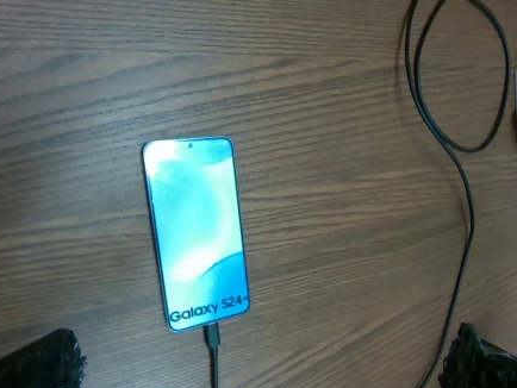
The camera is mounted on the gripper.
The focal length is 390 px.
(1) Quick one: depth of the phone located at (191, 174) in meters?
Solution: About 0.318 m.
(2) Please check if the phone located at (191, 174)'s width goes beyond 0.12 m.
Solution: No.
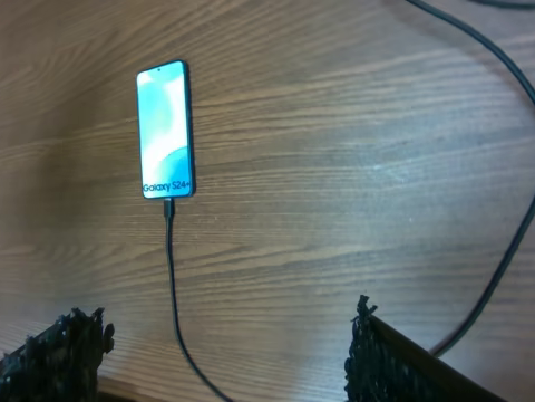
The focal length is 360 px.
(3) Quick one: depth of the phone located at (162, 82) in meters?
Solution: About 0.428 m.
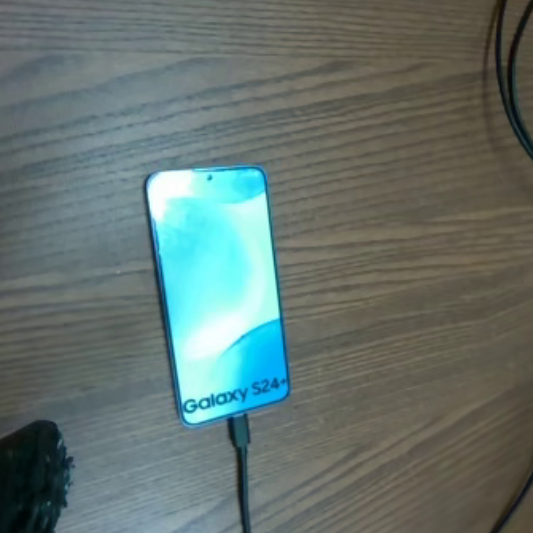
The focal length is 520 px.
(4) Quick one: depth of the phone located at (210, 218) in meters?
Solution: About 0.318 m.
